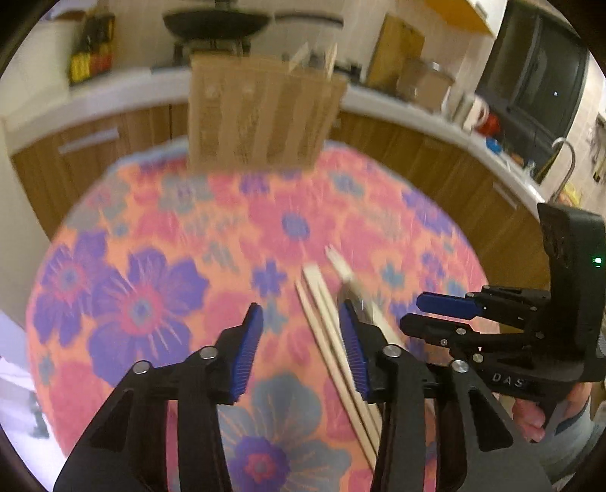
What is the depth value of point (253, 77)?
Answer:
Approximately 18.8 cm.
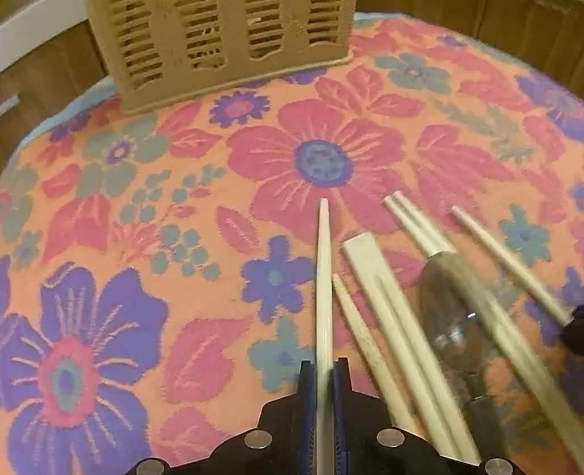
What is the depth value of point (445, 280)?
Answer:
Approximately 13.6 cm.
